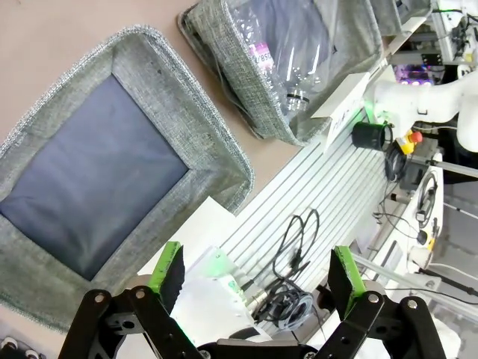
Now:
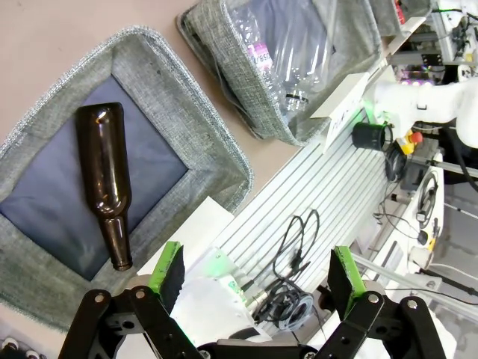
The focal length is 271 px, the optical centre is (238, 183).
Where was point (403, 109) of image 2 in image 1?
[403, 109]
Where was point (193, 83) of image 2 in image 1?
[195, 83]
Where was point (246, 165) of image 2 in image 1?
[247, 165]
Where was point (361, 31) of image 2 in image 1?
[362, 30]
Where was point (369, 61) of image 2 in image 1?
[369, 61]
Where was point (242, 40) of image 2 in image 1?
[243, 40]
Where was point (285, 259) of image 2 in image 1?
[285, 258]
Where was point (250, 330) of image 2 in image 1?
[250, 330]
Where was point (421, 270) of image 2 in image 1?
[420, 270]
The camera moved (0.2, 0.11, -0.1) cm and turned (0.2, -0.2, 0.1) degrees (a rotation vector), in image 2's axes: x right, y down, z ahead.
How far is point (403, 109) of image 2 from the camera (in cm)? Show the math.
In image 1: (403, 109)
Lens distortion: too large to triangulate
Depth by eye: about 67.5 cm
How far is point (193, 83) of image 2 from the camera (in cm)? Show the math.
In image 1: (195, 83)
Lens distortion: too large to triangulate
Depth by eye: about 23.3 cm
